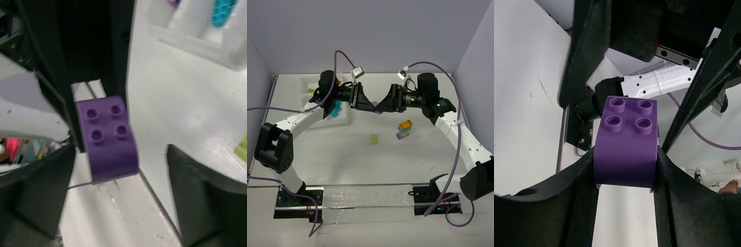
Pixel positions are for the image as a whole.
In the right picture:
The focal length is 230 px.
Q: Does the purple four-stud plastic brick at [625, 146] lie farther from the camera than the point at [504, 14]?
A: No
Q: How far away from the viewer does the white tabletop at [507, 131] sit?
A: ~418 mm
Q: depth from camera for the point at [731, 126]
A: ~1533 mm
Q: For this image, is the point at [631, 204] less than 1000 mm away from the camera?
A: Yes
Q: Out of the point at [566, 85] and the point at [672, 188], which one is the farther away?
A: The point at [566, 85]
Q: Need depth of the point at [588, 125] from the camera.
A: ~612 mm
Q: From the camera, how far is the point at [497, 141]?
A: ~396 mm
